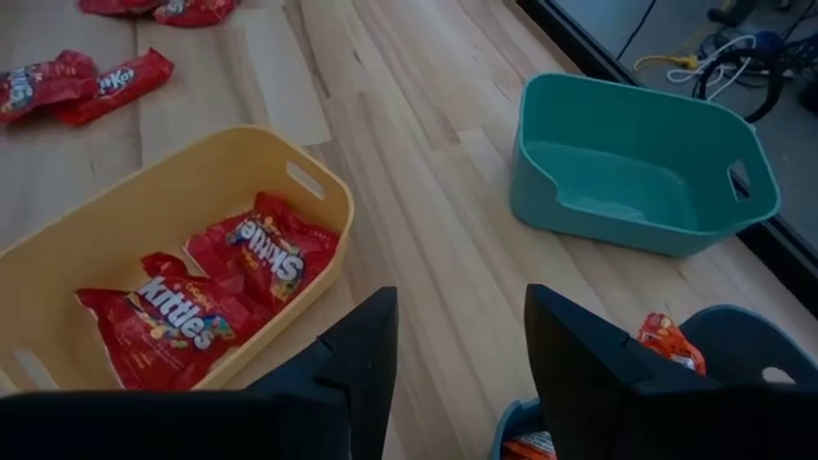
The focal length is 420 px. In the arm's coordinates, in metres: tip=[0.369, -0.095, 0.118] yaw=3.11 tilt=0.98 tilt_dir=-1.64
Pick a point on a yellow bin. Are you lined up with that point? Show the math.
Yellow bin: pixel (197, 187)
Going straight down, the gripper lands at: (419, 414)
Error right in the picture ≈ -0.133 m
Error up in the picture ≈ 0.115 m
Picture right, in the arm's axes = (cos(yaw), sin(yaw)) = (cos(3.11), sin(3.11)) = (-1.000, 0.032)
Picture up, in the arm's axes = (-sin(yaw), cos(yaw)) = (-0.032, -1.000)
Move = error right × picture right + error up × picture up = -0.133 × (-1.000, 0.032) + 0.115 × (-0.032, -1.000) = (0.129, -0.119) m
Goal = tip + move = (0.369, -0.095) + (0.129, -0.119) = (0.498, -0.214) m
Length of the move = √(0.129² + (-0.119)²) = 0.176 m
Lined up (within 0.02 m)? 0.176 ≥ 0.02, so no
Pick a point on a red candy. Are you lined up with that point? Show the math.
Red candy: pixel (143, 74)
Going straight down, the gripper lands at: (419, 414)
Error right in the picture ≈ -0.220 m
Error up in the picture ≈ 0.243 m
Picture right, in the arm's axes = (cos(yaw), sin(yaw)) = (cos(3.11), sin(3.11)) = (-1.000, 0.032)
Picture up, in the arm's axes = (-sin(yaw), cos(yaw)) = (-0.032, -1.000)
Move = error right × picture right + error up × picture up = -0.220 × (-1.000, 0.032) + 0.243 × (-0.032, -1.000) = (0.212, -0.250) m
Goal = tip + move = (0.369, -0.095) + (0.212, -0.250) = (0.581, -0.345) m
Length of the move = √(0.212² + (-0.250)²) = 0.328 m
Lined up (within 0.02 m)? 0.328 ≥ 0.02, so no
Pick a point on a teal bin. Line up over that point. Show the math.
Teal bin: pixel (629, 151)
Going straight down, the gripper lands at: (419, 414)
Error right in the picture ≈ 0.163 m
Error up in the picture ≈ 0.192 m
Picture right, in the arm's axes = (cos(yaw), sin(yaw)) = (cos(3.11), sin(3.11)) = (-1.000, 0.032)
Picture up, in the arm's axes = (-sin(yaw), cos(yaw)) = (-0.032, -1.000)
Move = error right × picture right + error up × picture up = 0.163 × (-1.000, 0.032) + 0.192 × (-0.032, -1.000) = (-0.169, -0.187) m
Goal = tip + move = (0.369, -0.095) + (-0.169, -0.187) = (0.200, -0.282) m
Length of the move = √((-0.169)² + (-0.187)²) = 0.252 m
Already lined up (within 0.02 m)? 0.252 ≥ 0.02, so no
